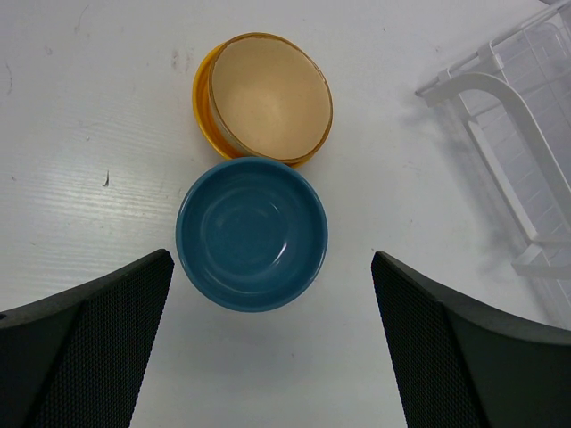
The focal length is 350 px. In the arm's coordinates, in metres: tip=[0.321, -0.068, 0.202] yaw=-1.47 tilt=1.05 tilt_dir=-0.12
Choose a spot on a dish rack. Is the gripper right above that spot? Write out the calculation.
Dish rack: pixel (508, 91)
Where the gripper would land: (215, 258)
Gap right in the image ≈ 0.215 m
Gap up in the image ≈ 0.136 m
Image right, in the arm's axes = (cos(yaw), sin(yaw)) = (cos(-1.47), sin(-1.47)) = (0.101, -0.995)
Image up, in the arm's axes = (-sin(yaw), cos(yaw)) = (0.995, 0.101)
Move = gap right * image right + gap up * image up = 0.215 * (0.101, -0.995) + 0.136 * (0.995, 0.101) = (0.157, -0.200) m
New position = tip + move = (0.321, -0.068) + (0.157, -0.200) = (0.478, -0.268) m
Distance to move = sqrt(0.157^2 + (-0.200)^2) = 0.254 m
Lined up (within 0.02 m)? 0.254 >= 0.02, so no
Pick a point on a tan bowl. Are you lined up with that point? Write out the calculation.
Tan bowl: pixel (270, 102)
Where the gripper would land: (215, 258)
Gap right in the image ≈ 0.053 m
Gap up in the image ≈ 0.152 m
Image right, in the arm's axes = (cos(yaw), sin(yaw)) = (cos(-1.47), sin(-1.47)) = (0.101, -0.995)
Image up, in the arm's axes = (-sin(yaw), cos(yaw)) = (0.995, 0.101)
Move = gap right * image right + gap up * image up = 0.053 * (0.101, -0.995) + 0.152 * (0.995, 0.101) = (0.157, -0.037) m
New position = tip + move = (0.321, -0.068) + (0.157, -0.037) = (0.478, -0.105) m
Distance to move = sqrt(0.157^2 + (-0.037)^2) = 0.161 m
Lined up (within 0.02 m)? 0.161 >= 0.02, so no
